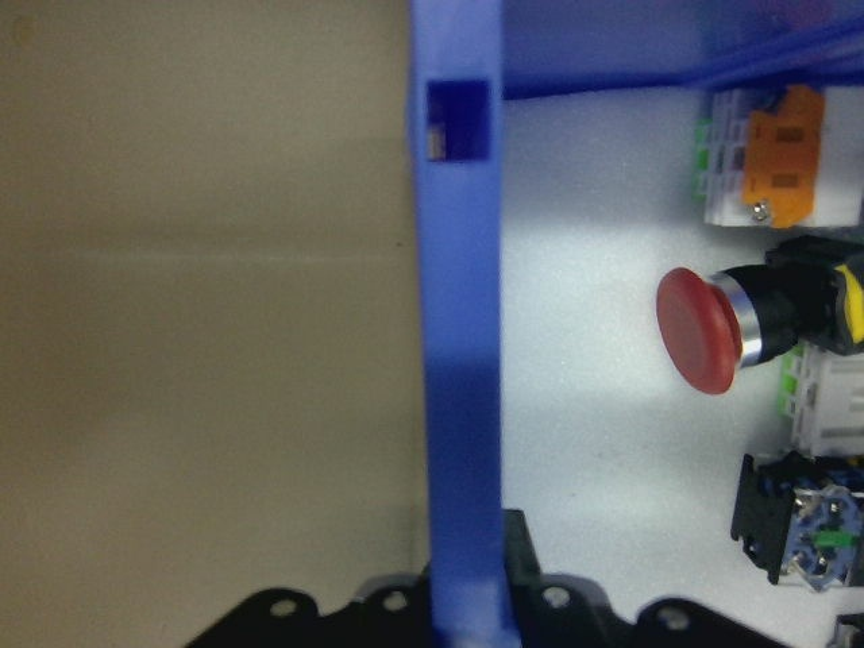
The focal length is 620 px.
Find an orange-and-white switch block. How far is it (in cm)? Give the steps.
Location: (776, 168)
Edges: (783, 88), (783, 228)
Span in pixels = 228 - 88 = 140 px
True span ~ 3.8 cm
Depth = focal length * true span / span in pixels = 620 * 3.8 / 140 = 16.8 cm
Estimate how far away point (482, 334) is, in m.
0.078
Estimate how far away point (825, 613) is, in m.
0.236
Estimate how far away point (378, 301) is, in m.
0.250
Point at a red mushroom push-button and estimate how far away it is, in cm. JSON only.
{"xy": [702, 331], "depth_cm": 17.7}
